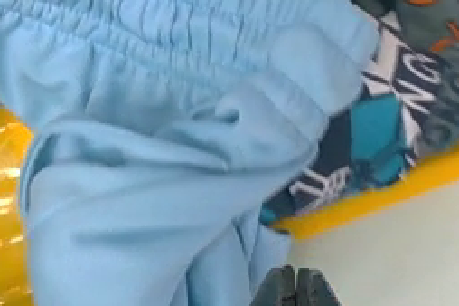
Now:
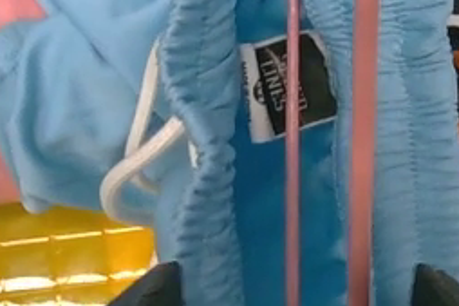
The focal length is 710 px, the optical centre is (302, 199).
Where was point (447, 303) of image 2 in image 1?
on the gripper
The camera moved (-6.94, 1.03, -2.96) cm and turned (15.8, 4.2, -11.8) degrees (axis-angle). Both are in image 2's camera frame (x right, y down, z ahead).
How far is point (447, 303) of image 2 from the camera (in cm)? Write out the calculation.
In image 1: it moves with the camera, so can't triangulate
Estimated depth ≈ 12.1 cm
